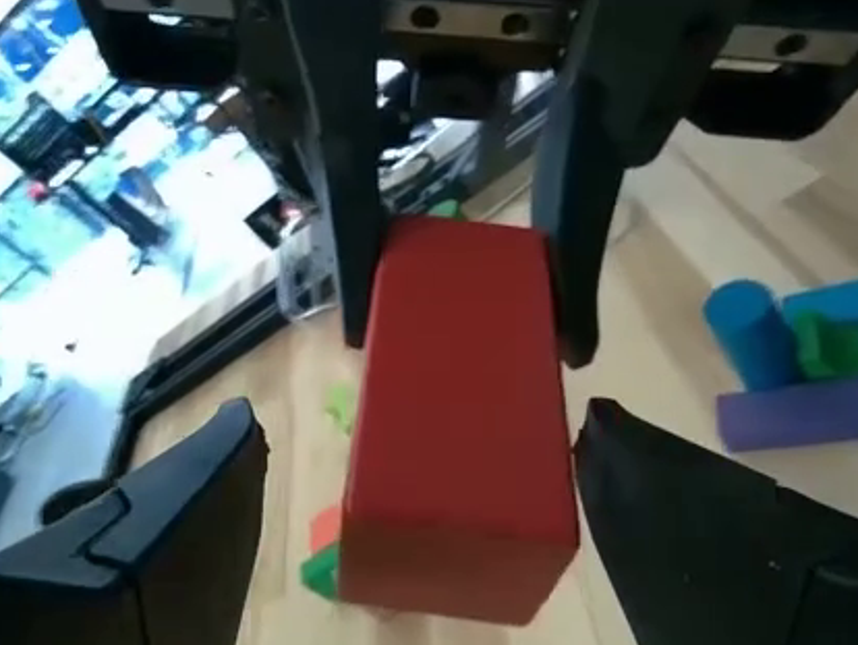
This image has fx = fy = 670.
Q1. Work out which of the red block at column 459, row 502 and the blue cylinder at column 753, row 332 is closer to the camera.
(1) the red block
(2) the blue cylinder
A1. (1)

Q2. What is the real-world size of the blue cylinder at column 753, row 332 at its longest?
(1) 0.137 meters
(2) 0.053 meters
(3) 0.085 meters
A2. (2)

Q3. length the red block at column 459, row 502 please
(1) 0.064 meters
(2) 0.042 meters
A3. (1)

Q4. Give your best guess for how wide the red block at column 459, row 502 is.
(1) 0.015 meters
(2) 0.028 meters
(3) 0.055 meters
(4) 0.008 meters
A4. (2)

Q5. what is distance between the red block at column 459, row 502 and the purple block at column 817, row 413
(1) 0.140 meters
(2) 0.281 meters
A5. (2)

